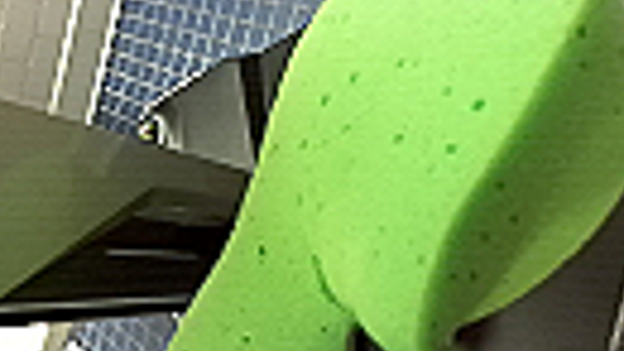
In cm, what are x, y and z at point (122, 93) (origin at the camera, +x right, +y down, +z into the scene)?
(-51.6, -22.3, 113.5)

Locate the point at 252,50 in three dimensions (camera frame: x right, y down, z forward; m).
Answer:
(-0.131, -0.274, 0.908)

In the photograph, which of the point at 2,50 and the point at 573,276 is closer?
the point at 573,276

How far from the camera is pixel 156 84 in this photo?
1.068 meters

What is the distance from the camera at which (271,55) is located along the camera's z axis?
0.600 meters

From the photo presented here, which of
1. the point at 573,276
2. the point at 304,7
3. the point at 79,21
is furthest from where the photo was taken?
the point at 79,21

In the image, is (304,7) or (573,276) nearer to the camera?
(573,276)

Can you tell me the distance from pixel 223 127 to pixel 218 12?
0.508 meters

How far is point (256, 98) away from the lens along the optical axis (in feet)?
1.904

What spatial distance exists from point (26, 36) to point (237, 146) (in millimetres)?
804

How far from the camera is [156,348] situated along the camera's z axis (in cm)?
105.3

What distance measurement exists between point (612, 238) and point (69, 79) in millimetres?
1233

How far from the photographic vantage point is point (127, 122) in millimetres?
1122

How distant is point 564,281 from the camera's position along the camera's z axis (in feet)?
1.107

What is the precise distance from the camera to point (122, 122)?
1.131 m

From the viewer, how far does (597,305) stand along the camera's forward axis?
1.062 feet

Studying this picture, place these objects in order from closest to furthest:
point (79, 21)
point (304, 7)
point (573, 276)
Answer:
1. point (573, 276)
2. point (304, 7)
3. point (79, 21)

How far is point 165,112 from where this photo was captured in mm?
636

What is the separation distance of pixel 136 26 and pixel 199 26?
0.764 feet

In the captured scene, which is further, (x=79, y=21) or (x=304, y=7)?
(x=79, y=21)

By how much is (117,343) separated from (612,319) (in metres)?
1.133

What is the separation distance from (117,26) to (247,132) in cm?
83.4

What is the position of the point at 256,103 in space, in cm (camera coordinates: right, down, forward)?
(-7.6, -10.0, 57.7)
